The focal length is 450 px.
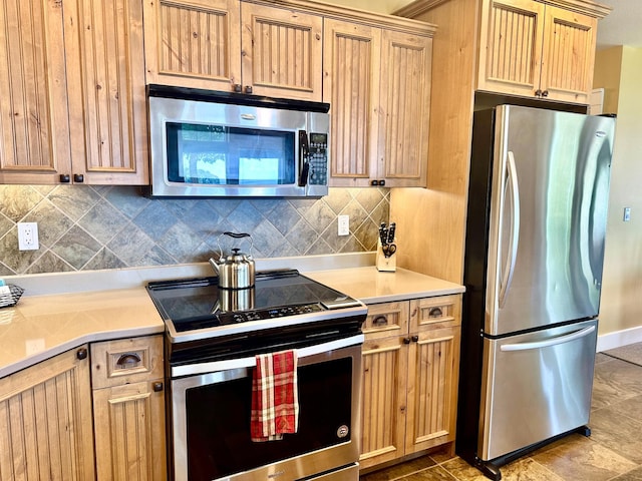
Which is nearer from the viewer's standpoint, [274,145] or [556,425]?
[274,145]

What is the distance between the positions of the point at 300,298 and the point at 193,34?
1.22m

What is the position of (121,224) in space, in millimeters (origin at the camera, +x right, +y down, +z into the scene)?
(-951, -74, 2146)

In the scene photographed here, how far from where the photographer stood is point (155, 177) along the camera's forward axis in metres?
1.85

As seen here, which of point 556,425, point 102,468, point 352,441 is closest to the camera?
point 102,468

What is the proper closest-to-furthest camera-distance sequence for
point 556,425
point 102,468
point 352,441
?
1. point 102,468
2. point 352,441
3. point 556,425

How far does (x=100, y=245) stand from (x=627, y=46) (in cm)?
414

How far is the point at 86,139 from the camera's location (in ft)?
5.86

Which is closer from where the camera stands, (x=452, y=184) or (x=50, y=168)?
(x=50, y=168)

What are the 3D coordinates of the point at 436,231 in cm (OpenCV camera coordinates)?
(64, -5, 247)

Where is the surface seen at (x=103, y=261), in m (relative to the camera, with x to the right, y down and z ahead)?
(-1.03, 0.10, 2.12)

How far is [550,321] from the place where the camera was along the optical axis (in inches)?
92.3

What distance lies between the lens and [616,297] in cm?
396

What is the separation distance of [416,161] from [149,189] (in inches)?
55.4

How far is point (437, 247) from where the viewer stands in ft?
8.09

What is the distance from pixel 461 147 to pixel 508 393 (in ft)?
4.15

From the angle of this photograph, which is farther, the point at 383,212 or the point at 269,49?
the point at 383,212

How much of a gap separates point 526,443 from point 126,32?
8.97 ft

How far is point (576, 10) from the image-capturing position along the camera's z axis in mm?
2445

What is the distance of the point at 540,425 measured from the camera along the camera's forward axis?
7.93ft

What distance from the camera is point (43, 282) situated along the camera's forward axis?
200 centimetres

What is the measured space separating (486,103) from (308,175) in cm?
100

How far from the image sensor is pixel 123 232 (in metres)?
2.15
